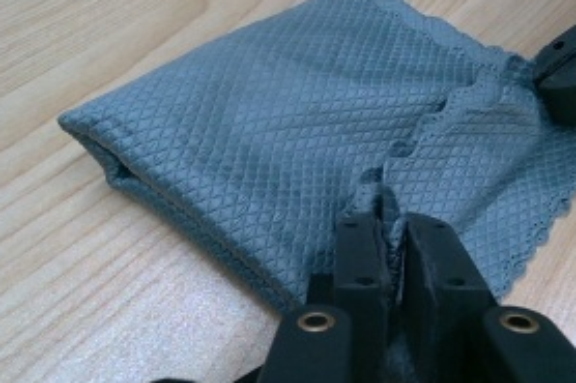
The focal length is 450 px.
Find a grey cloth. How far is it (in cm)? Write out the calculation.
Pixel: (340, 112)
Edge pixels: (202, 45), (522, 266)
Size in pixels = √((522 - 202)² + (266 - 45)²) = 389 px
Physical size ≈ 10.2 cm
Distance from the camera = focal length × physical size / size in pixels = 450 × 10.2 / 389 = 11.8 cm
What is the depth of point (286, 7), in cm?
17.4
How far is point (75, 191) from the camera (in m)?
0.12
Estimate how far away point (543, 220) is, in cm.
11.9
